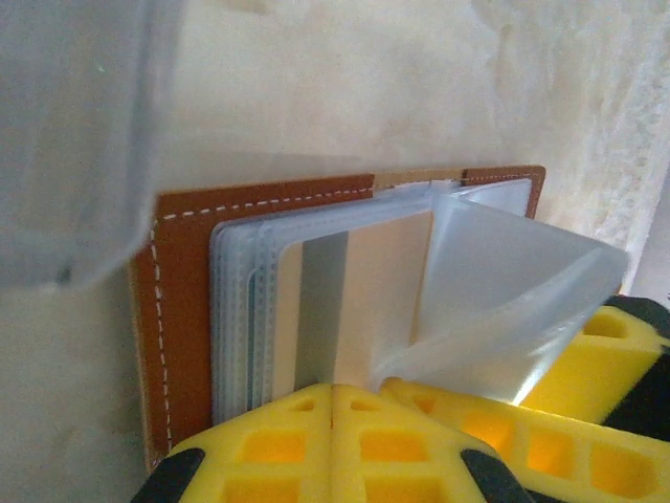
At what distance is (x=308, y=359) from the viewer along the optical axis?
8.6 centimetres

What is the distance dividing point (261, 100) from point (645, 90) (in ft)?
1.148

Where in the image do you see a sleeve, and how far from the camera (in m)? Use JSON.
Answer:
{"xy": [513, 304], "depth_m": 0.106}

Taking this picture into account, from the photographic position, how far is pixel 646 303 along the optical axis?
11.7 centimetres

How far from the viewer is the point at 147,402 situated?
7.0 cm

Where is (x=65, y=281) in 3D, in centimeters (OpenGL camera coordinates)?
(-3.9, -0.4, -6.1)

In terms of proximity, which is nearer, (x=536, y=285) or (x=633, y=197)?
(x=536, y=285)

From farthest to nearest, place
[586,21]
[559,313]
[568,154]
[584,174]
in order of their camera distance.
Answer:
[584,174], [568,154], [586,21], [559,313]

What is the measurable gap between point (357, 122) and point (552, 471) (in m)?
0.084

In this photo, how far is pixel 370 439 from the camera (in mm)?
71

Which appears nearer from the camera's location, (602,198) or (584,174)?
(584,174)

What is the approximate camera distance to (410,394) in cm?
9.8

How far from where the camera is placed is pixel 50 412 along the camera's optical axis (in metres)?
0.064

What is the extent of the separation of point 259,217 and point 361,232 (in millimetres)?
24

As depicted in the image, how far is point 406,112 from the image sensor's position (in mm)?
109

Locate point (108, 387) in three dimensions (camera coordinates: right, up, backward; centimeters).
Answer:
(-3.8, -2.3, -7.0)

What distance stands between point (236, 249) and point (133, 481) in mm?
51

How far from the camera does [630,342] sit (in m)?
0.103
